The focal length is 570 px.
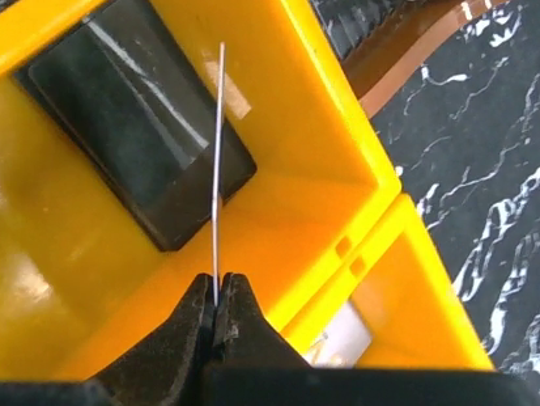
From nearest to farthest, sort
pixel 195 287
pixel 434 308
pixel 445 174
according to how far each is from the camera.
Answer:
pixel 195 287, pixel 434 308, pixel 445 174

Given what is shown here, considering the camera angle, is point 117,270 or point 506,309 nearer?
point 117,270

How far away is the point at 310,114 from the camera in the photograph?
195mm

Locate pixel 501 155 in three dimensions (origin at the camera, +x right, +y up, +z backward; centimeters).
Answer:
(15.2, 3.1, -38.0)

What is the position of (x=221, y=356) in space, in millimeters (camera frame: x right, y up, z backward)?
(-8, -24, -87)

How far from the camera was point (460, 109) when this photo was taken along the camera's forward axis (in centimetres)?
34.8

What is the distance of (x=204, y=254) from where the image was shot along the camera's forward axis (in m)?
0.222

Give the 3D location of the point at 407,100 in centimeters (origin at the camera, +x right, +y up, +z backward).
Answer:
(7.6, 5.7, -31.9)

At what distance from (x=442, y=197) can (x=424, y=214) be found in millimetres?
19

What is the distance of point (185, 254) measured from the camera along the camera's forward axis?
0.751ft

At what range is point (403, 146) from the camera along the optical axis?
0.321m

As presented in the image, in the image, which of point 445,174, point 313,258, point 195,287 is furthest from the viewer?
point 445,174

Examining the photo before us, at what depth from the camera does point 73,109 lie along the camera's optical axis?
0.653 ft

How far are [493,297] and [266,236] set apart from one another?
0.820 feet

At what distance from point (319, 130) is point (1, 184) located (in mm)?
112

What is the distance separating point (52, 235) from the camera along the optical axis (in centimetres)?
20.7

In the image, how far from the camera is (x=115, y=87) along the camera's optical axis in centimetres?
20.7

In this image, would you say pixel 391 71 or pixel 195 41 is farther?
pixel 391 71

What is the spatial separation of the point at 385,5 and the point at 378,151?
128 millimetres

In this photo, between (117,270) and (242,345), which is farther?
(117,270)

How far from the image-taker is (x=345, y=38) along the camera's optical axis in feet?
0.922

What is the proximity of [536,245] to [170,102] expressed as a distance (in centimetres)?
31.6

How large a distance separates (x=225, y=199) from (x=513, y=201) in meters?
0.240
